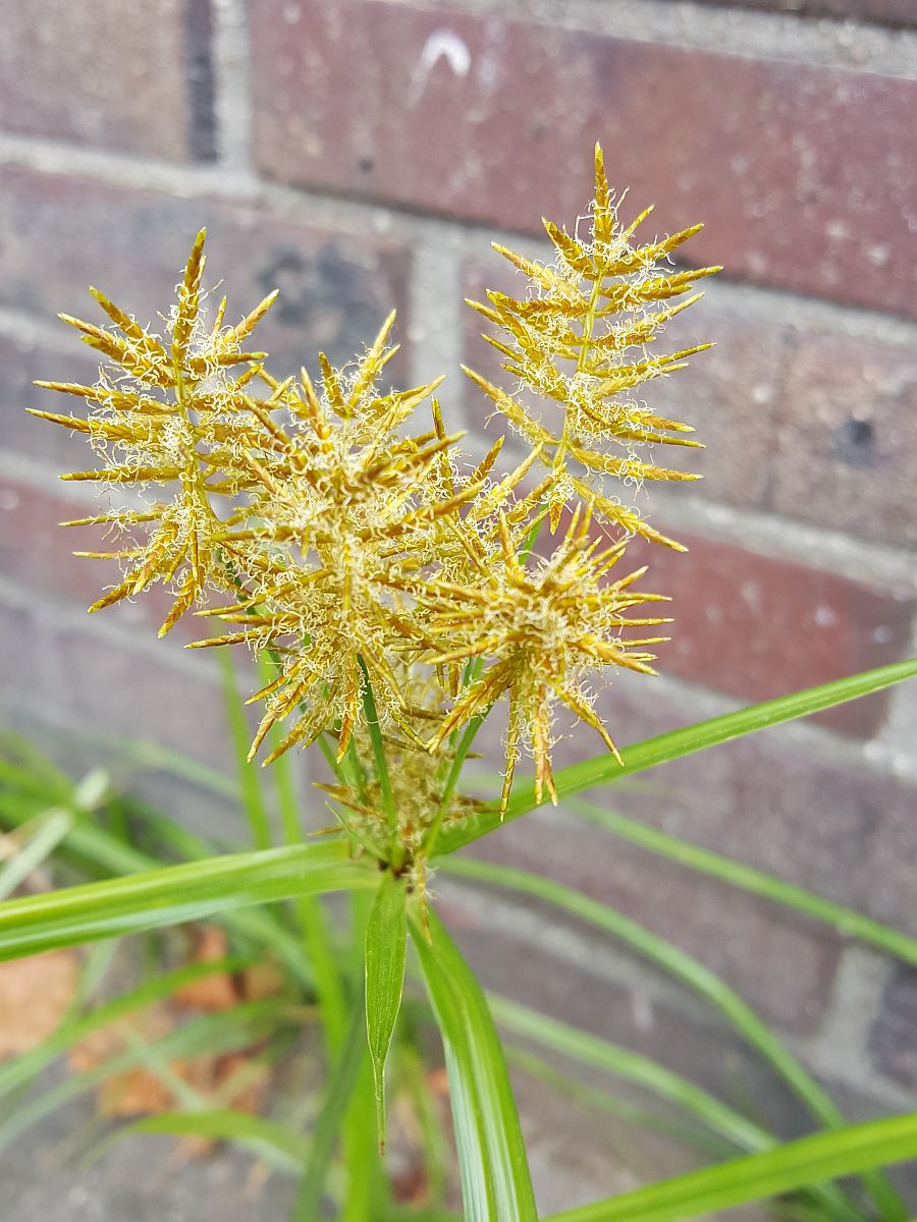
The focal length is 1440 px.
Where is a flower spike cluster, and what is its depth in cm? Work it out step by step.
Position in the image: (399, 520)
Opposite edges: (100, 557), (687, 478)
Span in pixels = √((687 − 100)² + (557 − 478)²) = 592 px
Real span ≈ 8.7 cm
Depth = focal length × real span / span in pixels = 1440 × 8.7 / 592 = 21.2 cm
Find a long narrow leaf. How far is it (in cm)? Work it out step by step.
Position in the image: (631, 1070)
Opposite edges: (487, 997), (775, 1142)
Span in pixels = √((775 − 487)² + (1142 − 997)²) = 322 px
Real span ≈ 9.6 cm
Depth = focal length × real span / span in pixels = 1440 × 9.6 / 322 = 42.9 cm
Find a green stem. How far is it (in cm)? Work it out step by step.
Position in the image: (381, 765)
Opposite edges: (362, 660), (398, 866)
Span in pixels = √((398 − 362)² + (866 − 660)²) = 209 px
Real span ≈ 3.3 cm
Depth = focal length × real span / span in pixels = 1440 × 3.3 / 209 = 22.7 cm
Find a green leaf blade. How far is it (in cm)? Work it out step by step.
Position in the image: (383, 980)
Opposite edges: (380, 1151), (387, 870)
Span in pixels = √((387 − 380)² + (1151 − 870)²) = 281 px
Real span ≈ 4.5 cm
Depth = focal length × real span / span in pixels = 1440 × 4.5 / 281 = 23.1 cm
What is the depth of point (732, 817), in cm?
39.9
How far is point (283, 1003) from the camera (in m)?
0.472
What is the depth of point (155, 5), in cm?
37.1
